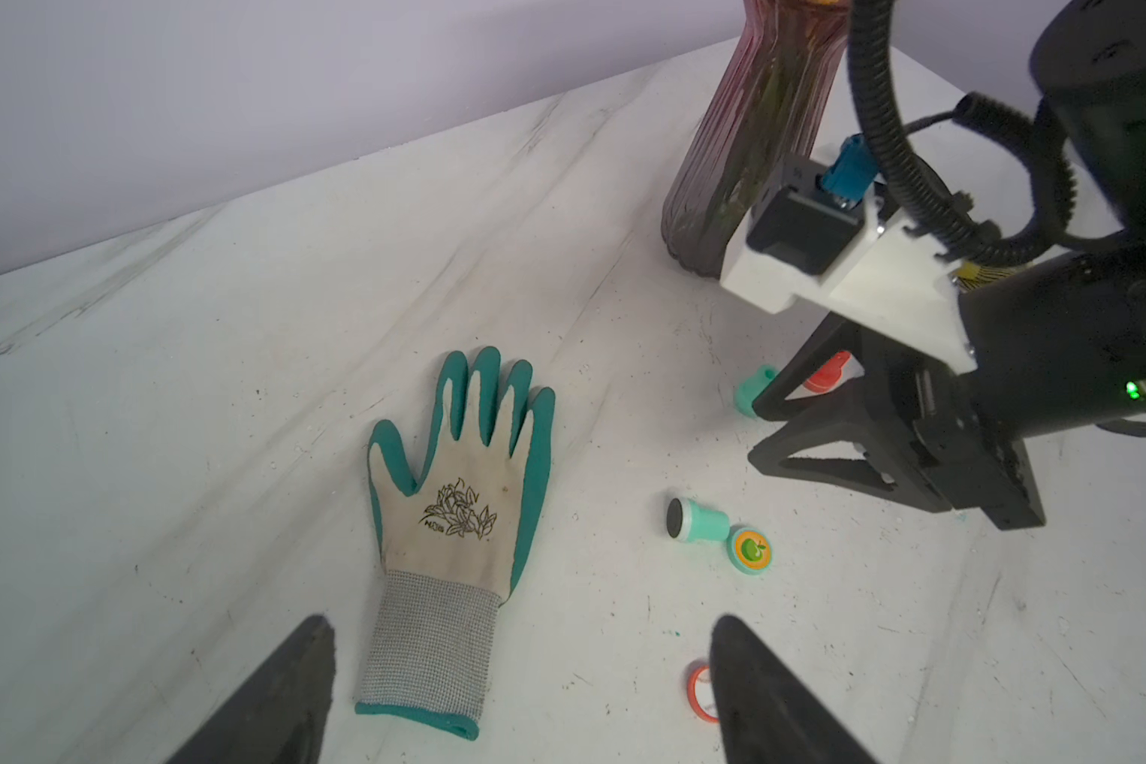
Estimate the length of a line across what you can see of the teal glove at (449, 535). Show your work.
Real span ≈ 10.2 cm
Edge pixels: (373, 518), (528, 554)
Apparent span = √((528 - 373)² + (554 - 518)²) = 159 px
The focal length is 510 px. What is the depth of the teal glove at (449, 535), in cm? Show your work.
Distance = focal length × real span / apparent span = 510 × 10.2 / 159 = 32.7 cm
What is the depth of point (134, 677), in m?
0.295
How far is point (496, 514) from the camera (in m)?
0.332
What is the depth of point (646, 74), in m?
0.605
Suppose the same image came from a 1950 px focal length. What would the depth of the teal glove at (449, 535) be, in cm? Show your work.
Distance = focal length × real span / apparent span = 1950 × 10.2 / 159 = 125.1 cm
